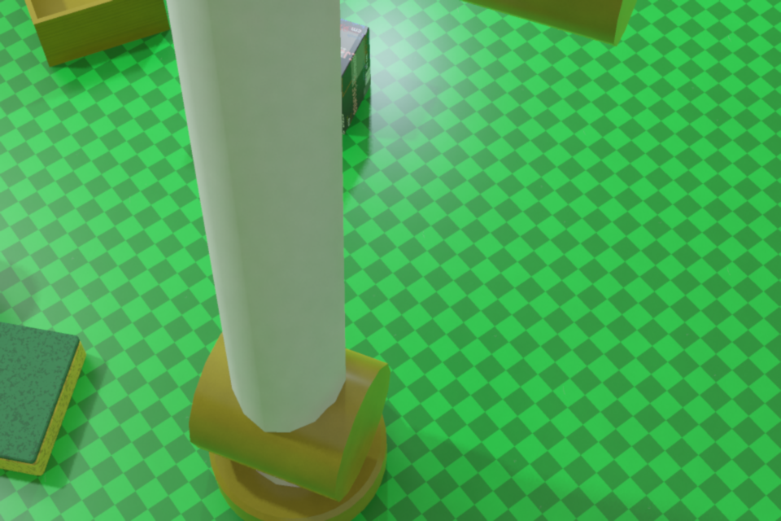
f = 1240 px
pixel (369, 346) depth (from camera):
1011 mm.
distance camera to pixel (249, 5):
514 mm.
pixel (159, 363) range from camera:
1004 mm.
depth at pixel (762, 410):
981 mm.
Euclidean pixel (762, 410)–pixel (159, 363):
484 mm.
